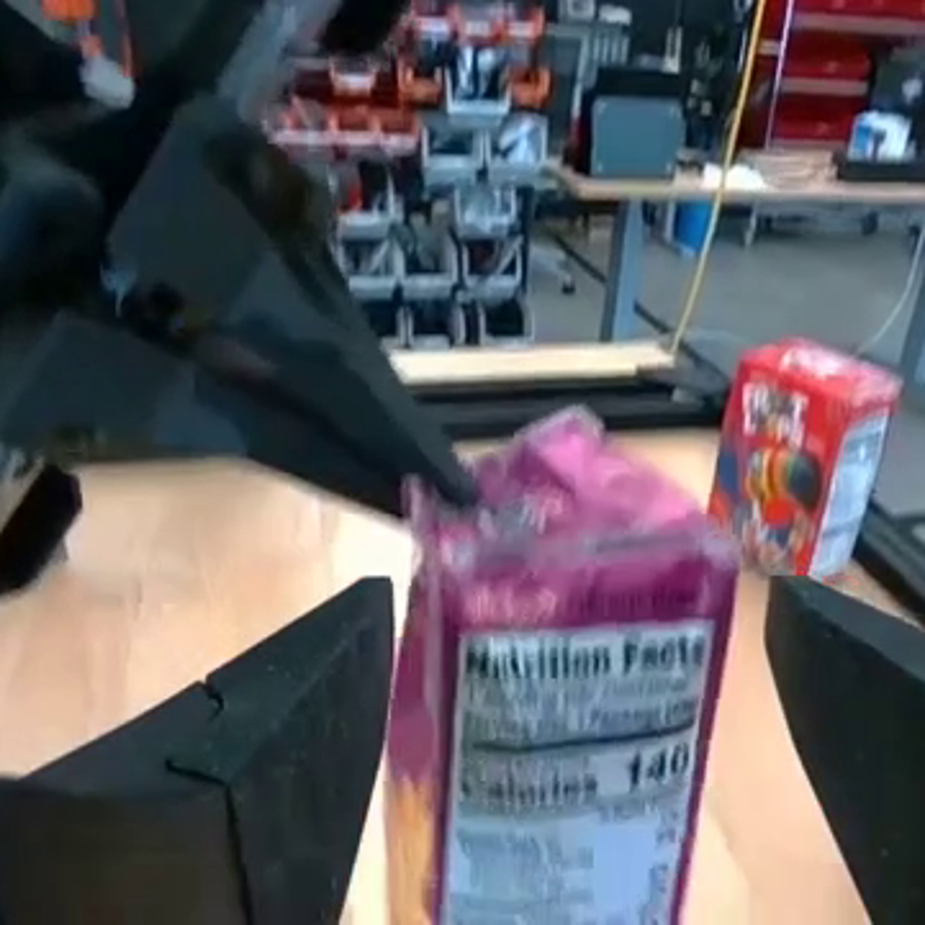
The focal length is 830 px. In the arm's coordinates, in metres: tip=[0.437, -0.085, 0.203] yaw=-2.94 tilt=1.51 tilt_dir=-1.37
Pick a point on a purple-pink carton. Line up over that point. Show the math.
Purple-pink carton: pixel (571, 594)
Going straight down, the gripper lands at: (577, 609)
Error right in the picture ≈ -0.001 m
Error up in the picture ≈ -0.002 m
Picture right, in the arm's axes = (cos(yaw), sin(yaw)) = (cos(-2.94), sin(-2.94)) = (-0.980, -0.200)
Picture up, in the arm's axes = (-sin(yaw), cos(yaw)) = (0.200, -0.980)
Move = error right * picture right + error up * picture up = -0.001 * (-0.980, -0.200) + (-0.002) * (0.200, -0.980) = (0.001, 0.002) m
New position = tip + move = (0.437, -0.085) + (0.001, 0.002) = (0.438, -0.083) m
Distance to move = sqrt(0.001^2 + 0.002^2) = 0.002 m
Already lined up (within 0.02 m)? 0.002 < 0.02, so yes
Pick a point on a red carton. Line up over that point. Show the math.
Red carton: pixel (810, 402)
Going straight down, the gripper lands at: (577, 609)
Error right in the picture ≈ 0.147 m
Error up in the picture ≈ 0.296 m
Picture right, in the arm's axes = (cos(yaw), sin(yaw)) = (cos(-2.94), sin(-2.94)) = (-0.980, -0.200)
Picture up, in the arm's axes = (-sin(yaw), cos(yaw)) = (0.200, -0.980)
Move = error right * picture right + error up * picture up = 0.147 * (-0.980, -0.200) + 0.296 * (0.200, -0.980) = (-0.085, -0.319) m
New position = tip + move = (0.437, -0.085) + (-0.085, -0.319) = (0.352, -0.404) m
Distance to move = sqrt((-0.085)^2 + (-0.319)^2) = 0.330 m
Already lined up (within 0.02 m)? 0.330 >= 0.02, so no
